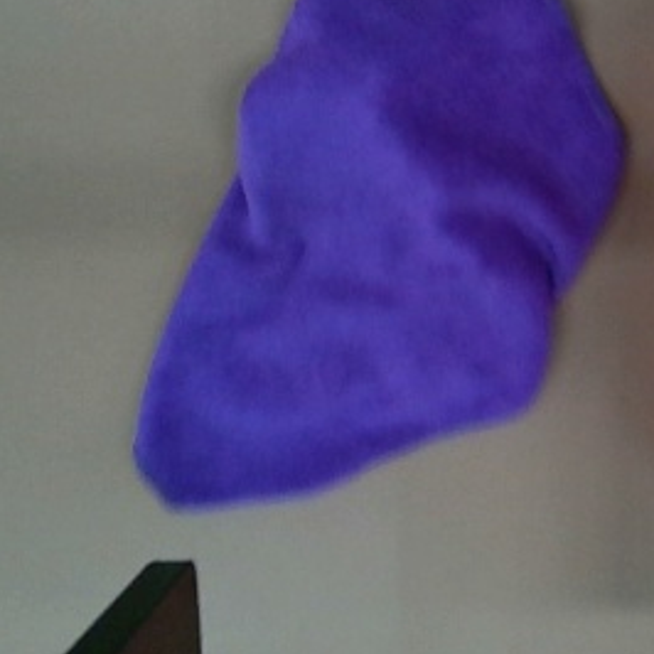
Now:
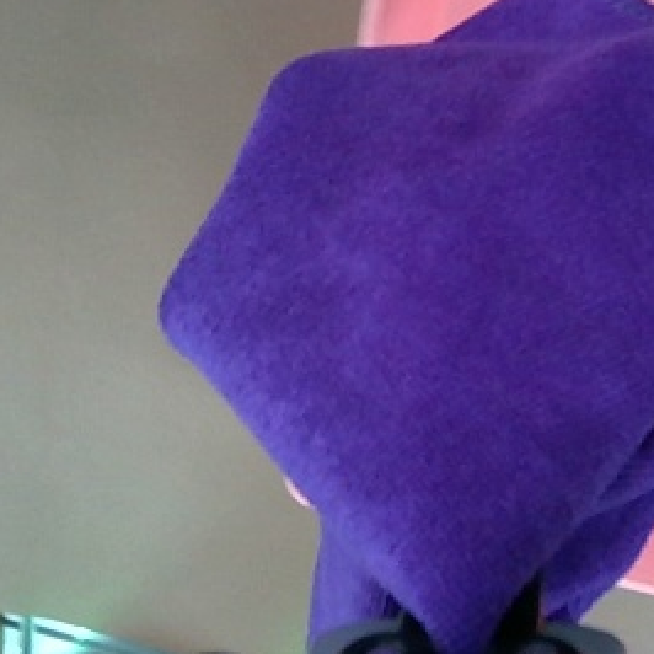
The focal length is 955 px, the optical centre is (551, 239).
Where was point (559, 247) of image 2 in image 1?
out of view
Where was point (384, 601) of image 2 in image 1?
on the gripper
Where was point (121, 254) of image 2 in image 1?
[468, 525]
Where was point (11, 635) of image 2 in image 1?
out of view
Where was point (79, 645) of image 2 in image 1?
out of view
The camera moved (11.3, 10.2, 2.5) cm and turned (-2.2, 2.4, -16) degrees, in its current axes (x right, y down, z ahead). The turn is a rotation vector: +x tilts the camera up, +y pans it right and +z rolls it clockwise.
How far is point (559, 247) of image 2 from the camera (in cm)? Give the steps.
Match in image 1: out of view, so can't triangulate
Depth ≈ 14.7 cm
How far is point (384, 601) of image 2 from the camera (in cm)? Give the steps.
Match in image 1: it moves with the camera, so can't triangulate
Depth ≈ 14.1 cm
